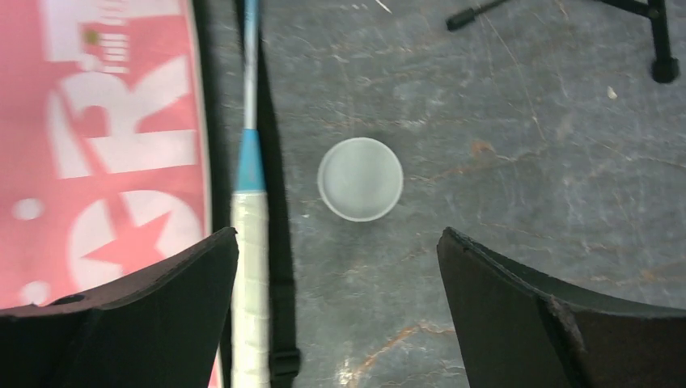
1. Find the distance between the point at [63, 56] and the camera.
25.9 cm
2. How far away does the point at [155, 154] sit from the point where this was shot?
26.0 cm
3. depth of the point at [574, 342]
6.2 cm
4. What's the depth to the point at [571, 341]?
6.3 cm
5. Where along the depth axis is the point at [575, 63], counting from the camera?
29.1 cm
6. Quick one: depth of the point at [41, 204]?
25.7 cm
7. What depth would a depth sensor at the camera report for the point at [438, 305]?
28.4 cm
